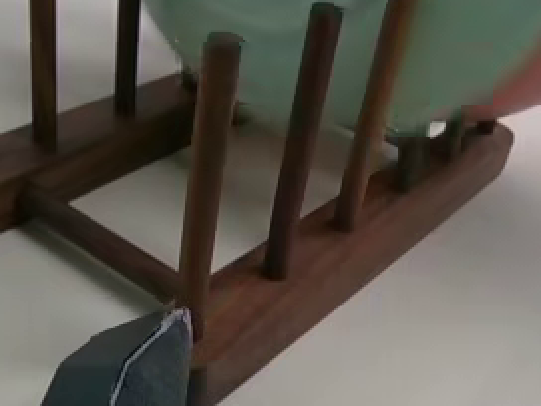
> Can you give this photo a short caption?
A close-up of a wooden dish rack holding green dishware.
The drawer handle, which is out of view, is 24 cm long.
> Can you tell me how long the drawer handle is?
24 cm
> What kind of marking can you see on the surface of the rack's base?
The base shows a dark brown wood grain.
> pixel 424,202 or pixel 382,381 nearer to camera
Comparing pixel 424,202 with pixel 382,381, the nearer to the camera is pixel 382,381.
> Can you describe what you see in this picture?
A dark wooden rack with upright pegs stands on a pale surface, holding a translucent green dish with something pinkish-red behind it, while a dark gripper tip reaches in from the bottom.
